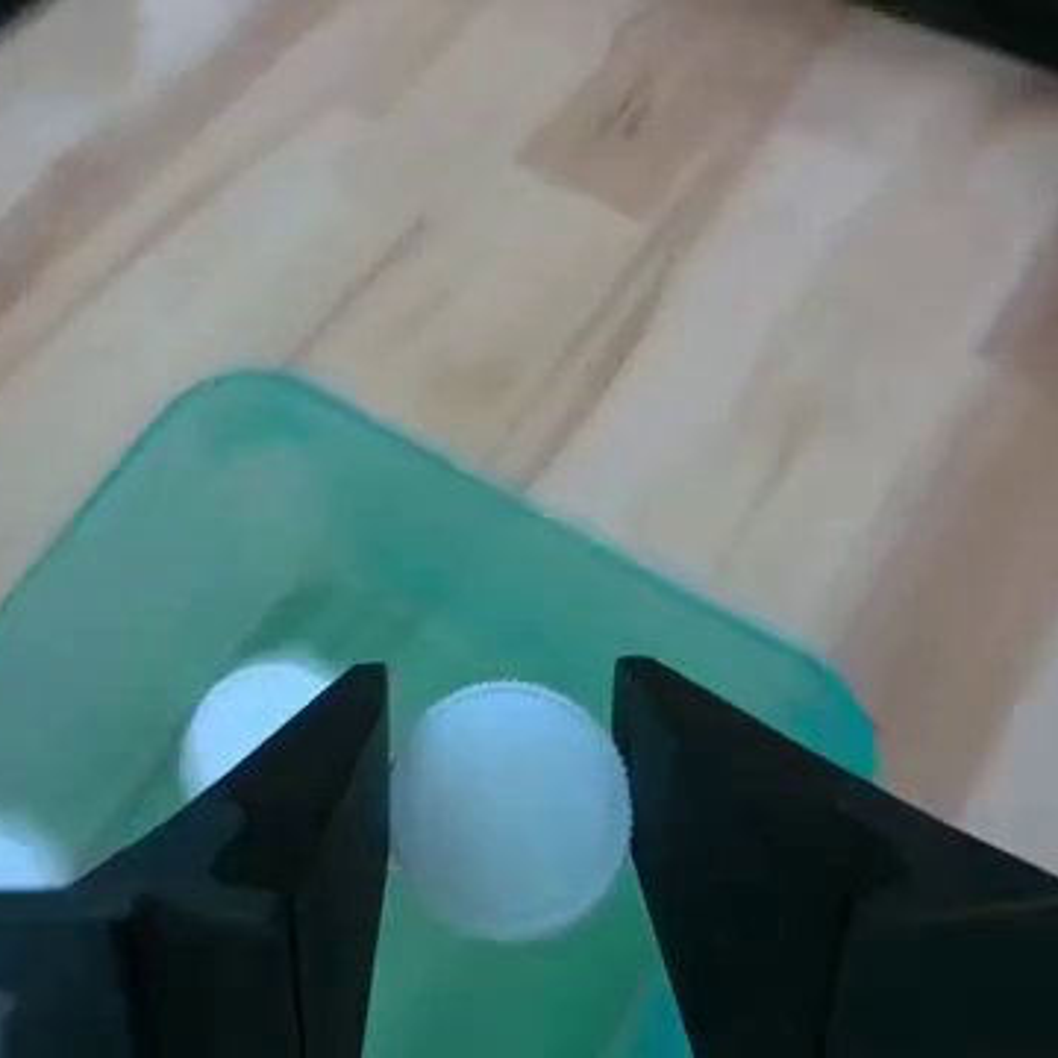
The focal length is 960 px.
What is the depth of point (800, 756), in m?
0.078
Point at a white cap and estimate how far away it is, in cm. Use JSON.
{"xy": [509, 794], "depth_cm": 10.0}
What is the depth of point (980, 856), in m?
0.061
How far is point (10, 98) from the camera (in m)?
0.306
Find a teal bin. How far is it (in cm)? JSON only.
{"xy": [280, 533], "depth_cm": 22.8}
